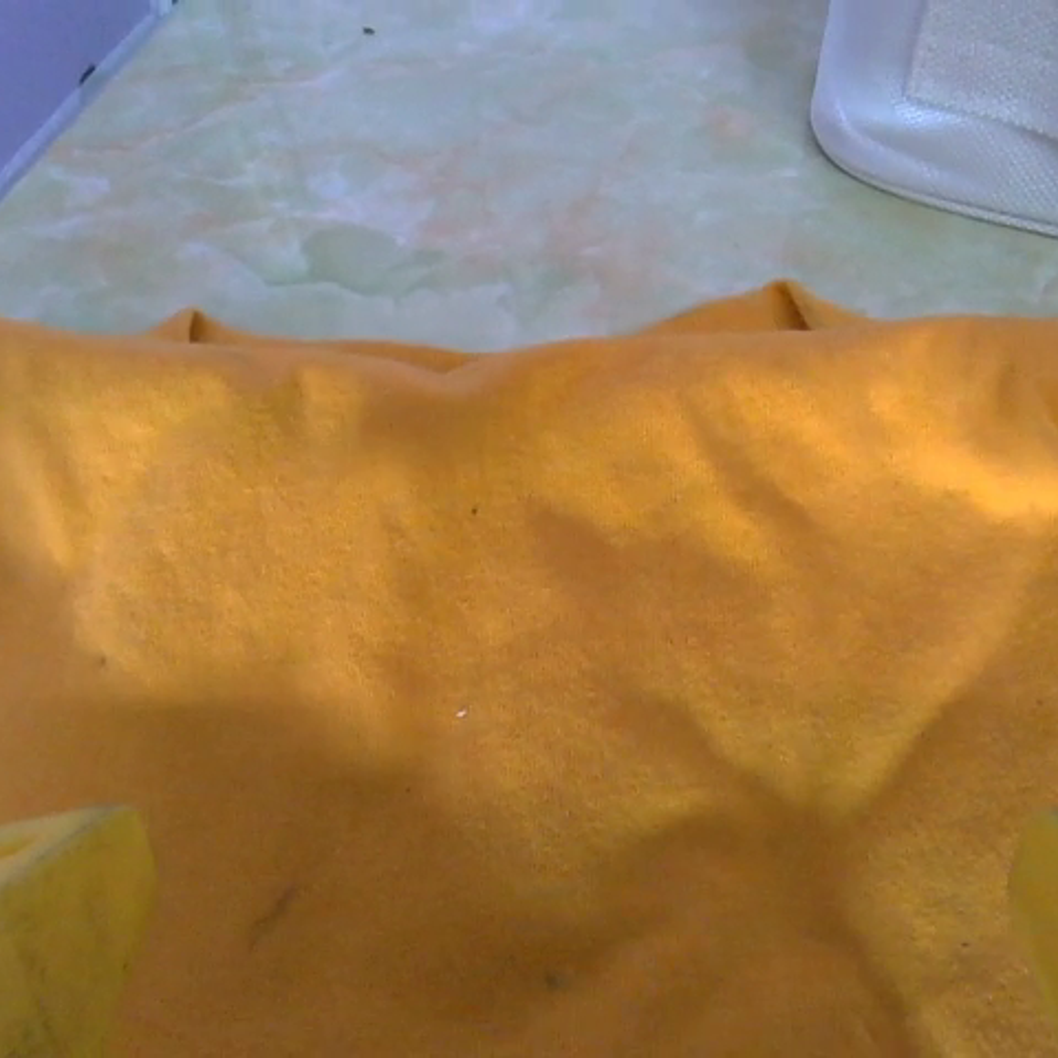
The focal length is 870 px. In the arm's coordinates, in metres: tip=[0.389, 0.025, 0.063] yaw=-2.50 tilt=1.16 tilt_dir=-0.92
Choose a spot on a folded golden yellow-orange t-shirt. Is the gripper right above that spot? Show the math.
Folded golden yellow-orange t-shirt: at (525, 618)
Going straight down, the gripper lands at: (585, 885)
Offset right in the picture: about -0.009 m
Offset up in the picture: about 0.041 m
Picture right, in the arm's axes = (cos(yaw), sin(yaw)) = (cos(-2.50), sin(-2.50)) = (-0.801, -0.598)
Picture up, in the arm's axes = (-sin(yaw), cos(yaw)) = (0.598, -0.801)
Move = offset right * picture right + offset up * picture up = -0.009 * (-0.801, -0.598) + 0.041 * (0.598, -0.801) = (0.032, -0.027) m
New position = tip + move = (0.389, 0.025) + (0.032, -0.027) = (0.421, -0.002) m
Length of the move = sqrt(0.032^2 + (-0.027)^2) = 0.042 m
Lined up (within 0.02 m)? 0.042 >= 0.02, so no
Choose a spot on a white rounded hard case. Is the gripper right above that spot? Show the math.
White rounded hard case: at (1054, 111)
Going straight down, the gripper lands at: (585, 885)
Offset right in the picture: about 0.109 m
Offset up in the picture: about 0.164 m
Picture right, in the arm's axes = (cos(yaw), sin(yaw)) = (cos(-2.50), sin(-2.50)) = (-0.801, -0.598)
Picture up, in the arm's axes = (-sin(yaw), cos(yaw)) = (0.598, -0.801)
Move = offset right * picture right + offset up * picture up = 0.109 * (-0.801, -0.598) + 0.164 * (0.598, -0.801) = (0.011, -0.197) m
New position = tip + move = (0.389, 0.025) + (0.011, -0.197) = (0.400, -0.172) m
Length of the move = sqrt(0.011^2 + (-0.197)^2) = 0.197 m
Lined up (within 0.02 m)? 0.197 >= 0.02, so no
